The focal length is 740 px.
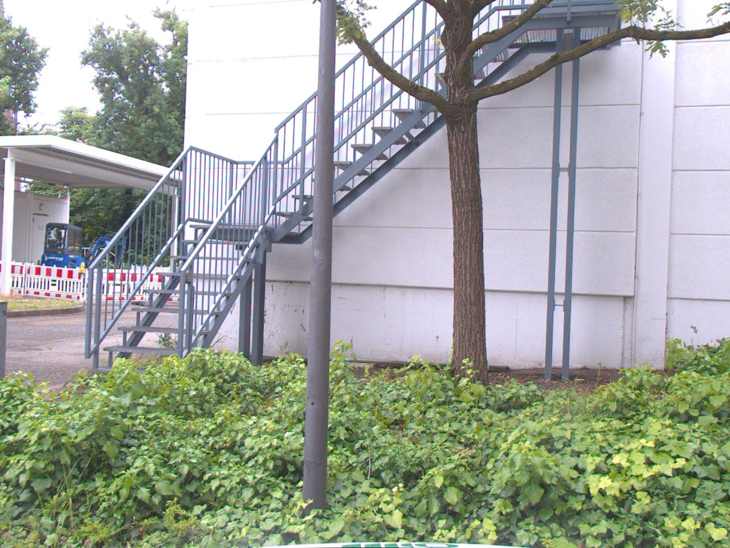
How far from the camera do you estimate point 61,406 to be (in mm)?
4572

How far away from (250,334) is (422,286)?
93.5 inches

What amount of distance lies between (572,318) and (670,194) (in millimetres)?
2049

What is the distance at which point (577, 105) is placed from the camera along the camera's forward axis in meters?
8.57

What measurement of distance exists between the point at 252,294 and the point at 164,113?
2864 centimetres

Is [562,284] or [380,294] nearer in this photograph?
[562,284]

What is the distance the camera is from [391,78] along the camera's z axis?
5241 millimetres

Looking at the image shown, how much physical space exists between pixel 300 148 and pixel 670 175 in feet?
16.0

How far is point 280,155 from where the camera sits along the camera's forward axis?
10.3 m

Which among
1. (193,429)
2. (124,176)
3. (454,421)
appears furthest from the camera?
(124,176)

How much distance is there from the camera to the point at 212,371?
618 centimetres

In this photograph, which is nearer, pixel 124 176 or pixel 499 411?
pixel 499 411

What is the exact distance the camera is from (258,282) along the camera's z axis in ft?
34.4

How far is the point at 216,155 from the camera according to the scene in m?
10.7

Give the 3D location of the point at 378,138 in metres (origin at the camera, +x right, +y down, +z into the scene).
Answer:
(0.19, -1.77, 10.04)

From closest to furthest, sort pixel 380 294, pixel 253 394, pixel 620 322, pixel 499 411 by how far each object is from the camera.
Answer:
1. pixel 499 411
2. pixel 253 394
3. pixel 620 322
4. pixel 380 294

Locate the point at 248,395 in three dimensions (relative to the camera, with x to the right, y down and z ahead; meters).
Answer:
(-0.86, 0.85, 5.41)

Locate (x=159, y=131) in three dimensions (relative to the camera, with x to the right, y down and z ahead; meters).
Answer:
(-10.10, -6.65, 36.04)

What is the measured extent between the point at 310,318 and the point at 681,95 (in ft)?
18.3

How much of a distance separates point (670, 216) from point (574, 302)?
176 cm

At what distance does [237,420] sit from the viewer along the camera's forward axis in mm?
4771

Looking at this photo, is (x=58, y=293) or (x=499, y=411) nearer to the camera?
(x=499, y=411)

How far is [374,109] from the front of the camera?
10.0 meters
